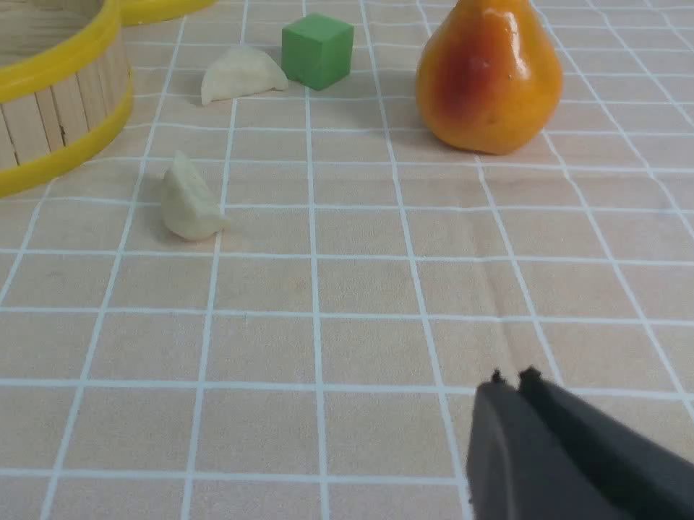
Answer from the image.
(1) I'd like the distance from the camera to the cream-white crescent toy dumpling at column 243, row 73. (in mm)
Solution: 434 millimeters
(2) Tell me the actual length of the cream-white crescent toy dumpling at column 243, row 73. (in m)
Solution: 0.050 meters
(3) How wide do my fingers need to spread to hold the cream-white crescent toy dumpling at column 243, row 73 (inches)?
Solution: 1.2 inches
